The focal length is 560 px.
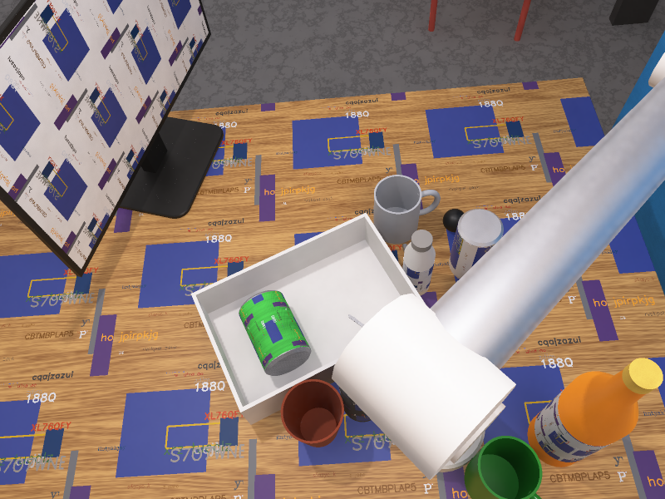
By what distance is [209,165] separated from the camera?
1059mm

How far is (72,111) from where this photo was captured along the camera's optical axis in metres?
0.782

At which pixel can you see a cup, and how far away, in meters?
(312,412), 0.823 meters

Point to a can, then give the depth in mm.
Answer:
(274, 333), 810 mm

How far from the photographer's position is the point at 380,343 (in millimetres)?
400

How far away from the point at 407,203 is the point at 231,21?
207.3cm

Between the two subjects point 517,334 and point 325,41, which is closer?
point 517,334

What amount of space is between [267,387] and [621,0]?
2404mm

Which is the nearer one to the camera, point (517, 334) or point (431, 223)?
point (517, 334)

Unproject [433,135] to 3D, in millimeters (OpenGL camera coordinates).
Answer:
(191, 215, -1068)

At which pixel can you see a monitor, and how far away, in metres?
(99, 116), 0.841 metres

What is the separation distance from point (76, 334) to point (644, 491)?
864 millimetres

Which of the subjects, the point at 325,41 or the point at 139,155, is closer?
the point at 139,155

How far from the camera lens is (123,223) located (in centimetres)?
101.4

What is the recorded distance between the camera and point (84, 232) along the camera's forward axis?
33.91 inches

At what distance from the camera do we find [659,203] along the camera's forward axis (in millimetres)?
1102

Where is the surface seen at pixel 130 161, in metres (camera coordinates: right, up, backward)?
(-0.339, 0.147, -0.944)

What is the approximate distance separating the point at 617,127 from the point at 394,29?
220.0cm

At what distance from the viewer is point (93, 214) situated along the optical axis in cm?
87.5

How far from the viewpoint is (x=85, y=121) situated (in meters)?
0.812
